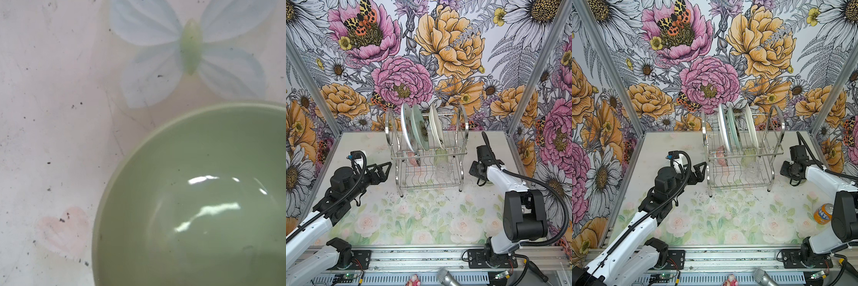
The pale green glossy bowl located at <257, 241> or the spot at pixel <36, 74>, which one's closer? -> The pale green glossy bowl located at <257, 241>
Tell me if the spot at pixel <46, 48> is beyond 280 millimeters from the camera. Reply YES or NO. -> NO
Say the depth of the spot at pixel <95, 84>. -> 173 millimeters
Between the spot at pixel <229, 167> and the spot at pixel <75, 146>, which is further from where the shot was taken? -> The spot at pixel <75, 146>
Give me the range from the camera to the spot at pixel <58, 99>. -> 171 millimeters
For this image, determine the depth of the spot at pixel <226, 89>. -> 175 millimeters
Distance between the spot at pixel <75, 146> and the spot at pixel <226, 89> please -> 100 millimeters
